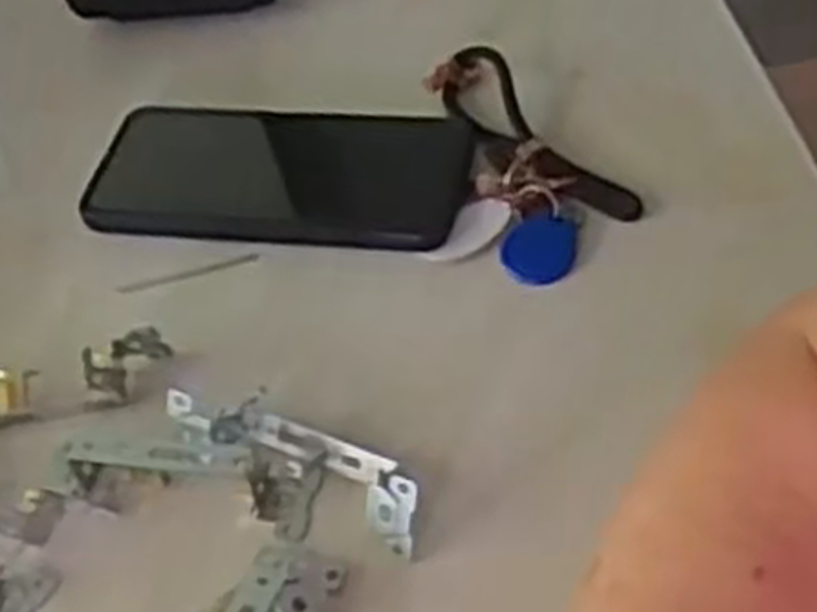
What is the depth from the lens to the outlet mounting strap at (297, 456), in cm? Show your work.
Edge pixels: (166, 393), (414, 541)
Actual size across the view ~ 10.4 cm
Size in pixels = sqrt((414 - 166)**2 + (541 - 393)**2) = 289 px
Focal length ~ 1350 px
Depth = focal length * actual size / size in pixels = 1350 * 10.4 / 289 = 48.6 cm
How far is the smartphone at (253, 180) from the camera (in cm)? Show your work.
Edge pixels: (92, 175), (473, 187)
Actual size across the view ~ 17.1 cm
Size in pixels = sqrt((473 - 92)**2 + (187 - 175)**2) = 381 px
Depth = focal length * actual size / size in pixels = 1350 * 17.1 / 381 = 60.6 cm
